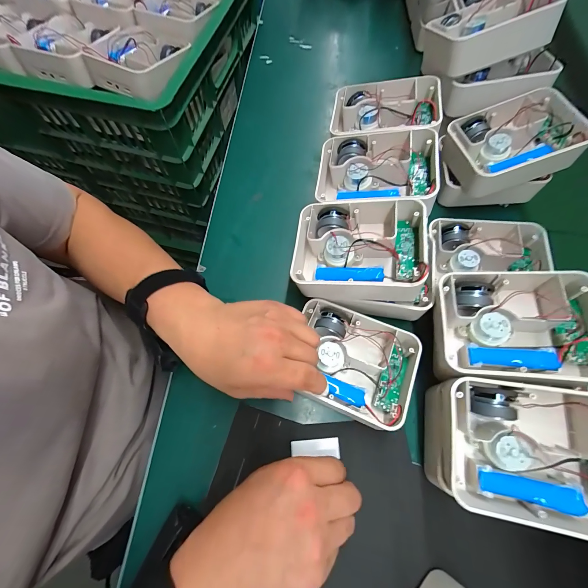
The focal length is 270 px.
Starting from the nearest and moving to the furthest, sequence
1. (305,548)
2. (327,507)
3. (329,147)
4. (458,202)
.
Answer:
(305,548)
(327,507)
(329,147)
(458,202)

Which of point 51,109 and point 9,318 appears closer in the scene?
point 9,318

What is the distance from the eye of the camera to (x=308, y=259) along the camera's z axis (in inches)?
12.63

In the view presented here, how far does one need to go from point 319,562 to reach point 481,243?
340 millimetres

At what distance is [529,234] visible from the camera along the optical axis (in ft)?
1.068

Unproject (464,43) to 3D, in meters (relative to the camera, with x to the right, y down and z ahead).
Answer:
(0.203, -0.299, 0.326)

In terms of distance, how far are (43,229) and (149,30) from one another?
0.373 m

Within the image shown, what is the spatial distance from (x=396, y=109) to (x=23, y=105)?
57.7 cm

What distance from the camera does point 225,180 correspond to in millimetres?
469

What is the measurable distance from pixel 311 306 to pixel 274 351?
102mm

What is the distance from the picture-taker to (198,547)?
20.0cm

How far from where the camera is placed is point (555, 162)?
31.3 centimetres

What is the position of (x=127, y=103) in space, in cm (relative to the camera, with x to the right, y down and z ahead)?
(-22.6, -25.8, 37.0)

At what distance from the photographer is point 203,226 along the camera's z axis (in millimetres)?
635

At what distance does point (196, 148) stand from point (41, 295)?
0.380m

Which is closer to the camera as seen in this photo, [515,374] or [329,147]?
[515,374]

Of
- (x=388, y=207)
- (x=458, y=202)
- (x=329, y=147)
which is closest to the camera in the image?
(x=388, y=207)

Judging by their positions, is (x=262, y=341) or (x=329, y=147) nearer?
(x=262, y=341)

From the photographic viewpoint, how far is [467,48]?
12.96 inches

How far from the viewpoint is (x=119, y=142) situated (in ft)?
1.522

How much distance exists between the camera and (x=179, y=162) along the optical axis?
464 millimetres

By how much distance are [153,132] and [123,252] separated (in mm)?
238

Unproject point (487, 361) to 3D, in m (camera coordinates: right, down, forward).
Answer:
(0.176, 0.062, 0.250)
